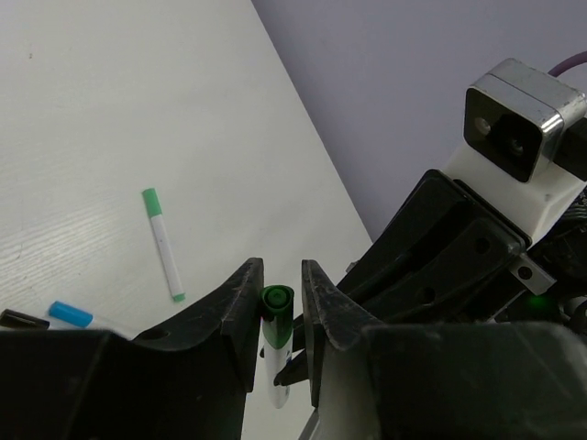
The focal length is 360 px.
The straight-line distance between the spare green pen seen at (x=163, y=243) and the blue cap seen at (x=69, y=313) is 11.2 cm.
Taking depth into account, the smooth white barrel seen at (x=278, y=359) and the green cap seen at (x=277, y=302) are 4.3 cm apart.
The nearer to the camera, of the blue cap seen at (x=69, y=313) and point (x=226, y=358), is point (x=226, y=358).
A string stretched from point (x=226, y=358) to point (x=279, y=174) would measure 51.1 cm.
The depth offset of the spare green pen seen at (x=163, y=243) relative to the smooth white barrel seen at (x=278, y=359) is 22.0 cm.
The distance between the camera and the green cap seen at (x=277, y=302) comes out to 12.6 cm.
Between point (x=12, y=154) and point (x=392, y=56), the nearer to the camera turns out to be point (x=12, y=154).
